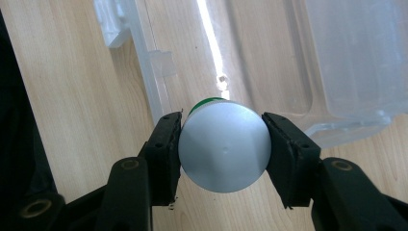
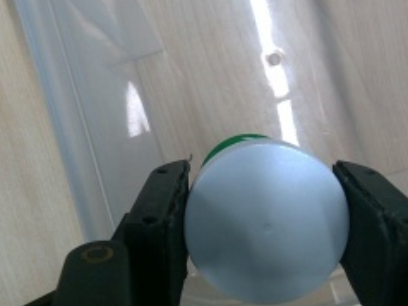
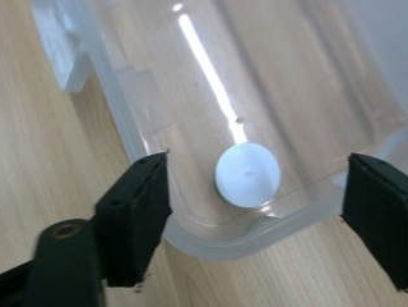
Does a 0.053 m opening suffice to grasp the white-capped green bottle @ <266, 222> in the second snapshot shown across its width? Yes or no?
yes
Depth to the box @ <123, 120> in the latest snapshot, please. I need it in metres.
Around 0.126 m.
